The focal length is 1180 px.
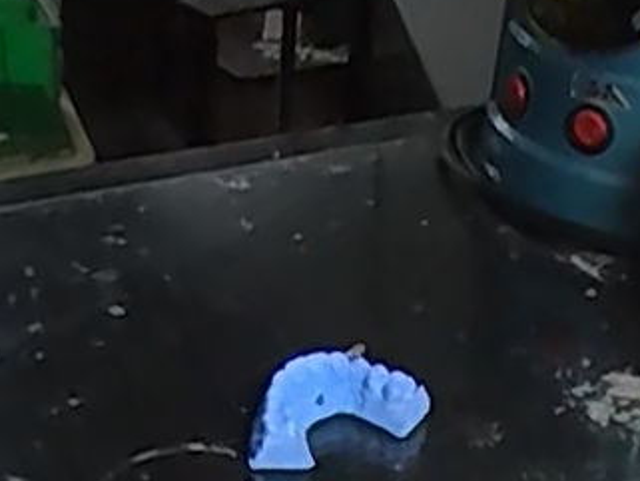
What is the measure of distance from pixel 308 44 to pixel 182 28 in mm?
156

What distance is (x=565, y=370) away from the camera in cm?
41.3

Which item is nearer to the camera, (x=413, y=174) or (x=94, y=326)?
(x=94, y=326)

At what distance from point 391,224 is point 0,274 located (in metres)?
0.165

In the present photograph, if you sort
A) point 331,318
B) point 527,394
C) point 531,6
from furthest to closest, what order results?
point 531,6
point 331,318
point 527,394

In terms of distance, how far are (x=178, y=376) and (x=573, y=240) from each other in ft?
0.588

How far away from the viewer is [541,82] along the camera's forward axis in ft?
1.666

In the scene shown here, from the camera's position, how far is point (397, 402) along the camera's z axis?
15.00 inches

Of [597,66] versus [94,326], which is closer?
[94,326]

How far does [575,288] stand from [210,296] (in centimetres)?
14.7

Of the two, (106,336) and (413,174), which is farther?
(413,174)

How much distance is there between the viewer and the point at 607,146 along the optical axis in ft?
1.595

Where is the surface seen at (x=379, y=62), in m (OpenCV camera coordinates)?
(0.048, -0.140, 0.935)

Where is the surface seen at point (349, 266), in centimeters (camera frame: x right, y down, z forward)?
(1.3, 1.1, 49.9)

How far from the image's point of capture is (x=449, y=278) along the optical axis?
0.498 meters

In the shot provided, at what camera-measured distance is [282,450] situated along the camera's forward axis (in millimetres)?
365

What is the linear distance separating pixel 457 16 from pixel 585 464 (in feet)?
2.719

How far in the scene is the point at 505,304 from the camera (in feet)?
1.558

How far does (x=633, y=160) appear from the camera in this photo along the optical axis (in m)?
0.485

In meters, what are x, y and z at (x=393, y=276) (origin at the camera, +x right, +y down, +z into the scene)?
(0.031, 0.015, 0.499)

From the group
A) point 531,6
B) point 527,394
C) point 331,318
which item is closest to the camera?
point 527,394

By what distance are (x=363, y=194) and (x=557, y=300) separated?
12.0 cm

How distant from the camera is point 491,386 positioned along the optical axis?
0.410 meters
